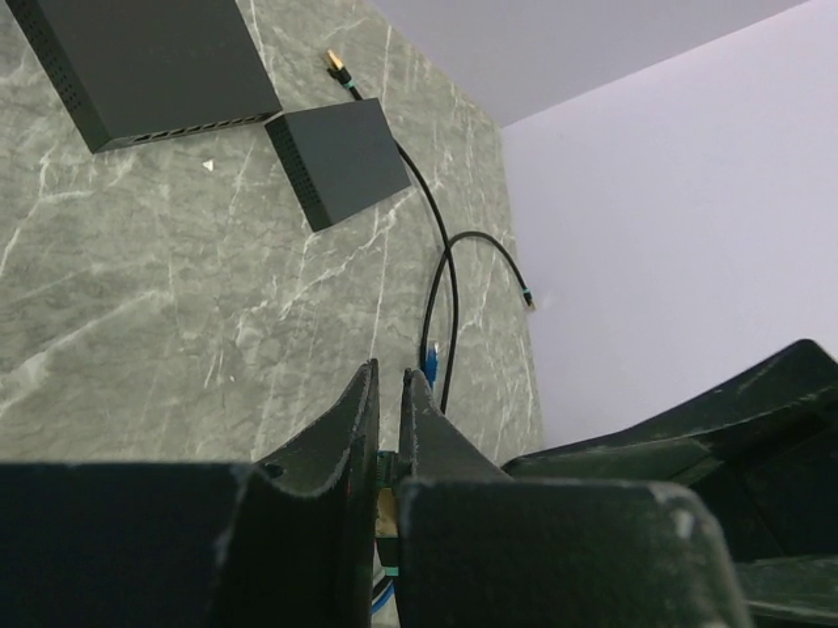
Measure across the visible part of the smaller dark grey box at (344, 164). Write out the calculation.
Real size ≈ 9.8 cm
Endpoints: (318, 108), (365, 209)
Size in pixels = √((365 − 318)² + (209 − 108)²) = 111 px
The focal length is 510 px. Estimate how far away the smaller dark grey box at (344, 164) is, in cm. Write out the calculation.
Depth = focal length × real size / size in pixels = 510 × 9.8 / 111 = 45.0 cm
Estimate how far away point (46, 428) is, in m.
0.263
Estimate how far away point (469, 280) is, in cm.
70.7
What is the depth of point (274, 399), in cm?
38.9
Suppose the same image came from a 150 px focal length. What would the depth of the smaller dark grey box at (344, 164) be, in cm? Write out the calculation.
Depth = focal length × real size / size in pixels = 150 × 9.8 / 111 = 13.2 cm
